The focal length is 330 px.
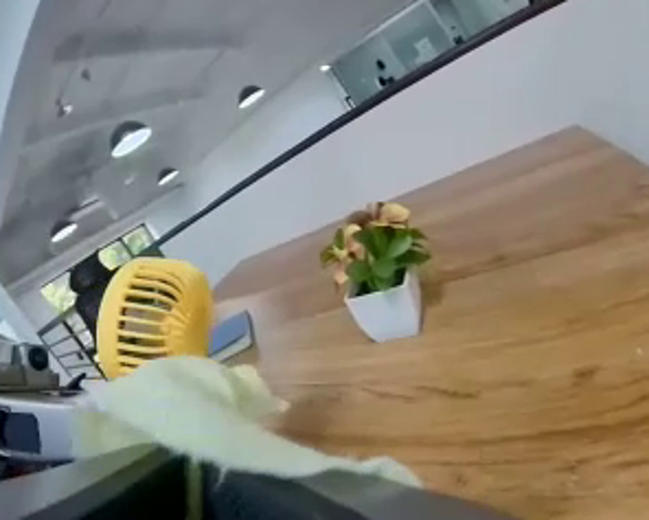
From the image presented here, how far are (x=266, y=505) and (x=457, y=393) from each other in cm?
24.6

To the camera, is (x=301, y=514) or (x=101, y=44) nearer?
(x=301, y=514)

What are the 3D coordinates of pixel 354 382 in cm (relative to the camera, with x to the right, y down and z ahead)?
(3.5, 12.6, 34.7)

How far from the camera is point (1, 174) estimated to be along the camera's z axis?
1687mm

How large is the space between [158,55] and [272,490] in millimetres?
5217

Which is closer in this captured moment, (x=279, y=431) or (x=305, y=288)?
(x=279, y=431)

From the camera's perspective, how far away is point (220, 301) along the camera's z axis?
0.823 m

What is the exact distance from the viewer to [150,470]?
0.073 metres

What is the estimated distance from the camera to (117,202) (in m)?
5.535

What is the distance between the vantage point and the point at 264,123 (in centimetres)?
581.2

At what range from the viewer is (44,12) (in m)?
0.934

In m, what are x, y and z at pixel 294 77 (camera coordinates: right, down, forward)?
(-0.340, -3.112, 5.450)

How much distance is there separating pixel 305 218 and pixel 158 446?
932 millimetres

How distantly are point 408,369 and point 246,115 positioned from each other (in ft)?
20.265

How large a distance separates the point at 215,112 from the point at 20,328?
16.183ft

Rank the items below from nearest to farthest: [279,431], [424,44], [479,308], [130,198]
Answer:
[279,431] → [479,308] → [424,44] → [130,198]

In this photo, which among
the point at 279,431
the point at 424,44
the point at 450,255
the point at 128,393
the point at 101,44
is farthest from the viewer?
the point at 424,44

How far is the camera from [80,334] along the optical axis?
2589mm

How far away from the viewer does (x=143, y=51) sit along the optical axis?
3.589 metres

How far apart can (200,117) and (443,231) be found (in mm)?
6301

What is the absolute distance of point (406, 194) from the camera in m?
0.855

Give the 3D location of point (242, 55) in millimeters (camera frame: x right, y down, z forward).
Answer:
(-1186, -3561, 5215)

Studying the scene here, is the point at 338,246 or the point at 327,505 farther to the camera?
the point at 338,246
